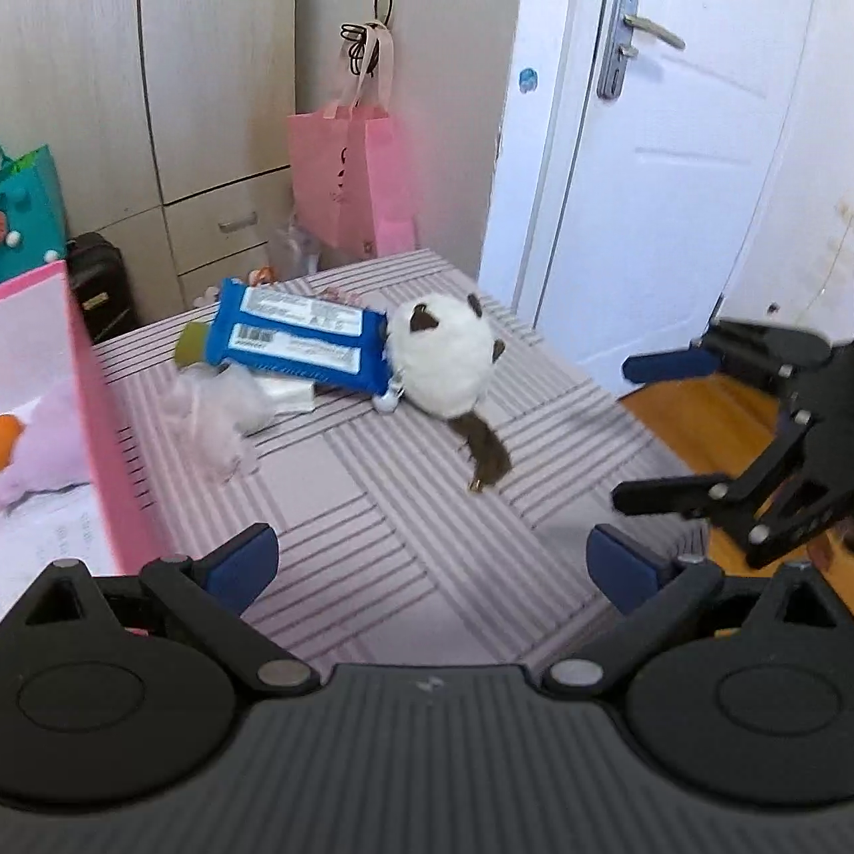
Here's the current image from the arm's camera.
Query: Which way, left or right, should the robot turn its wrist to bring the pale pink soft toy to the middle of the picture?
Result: left
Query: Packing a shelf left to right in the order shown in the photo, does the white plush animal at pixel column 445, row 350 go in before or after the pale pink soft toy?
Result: after
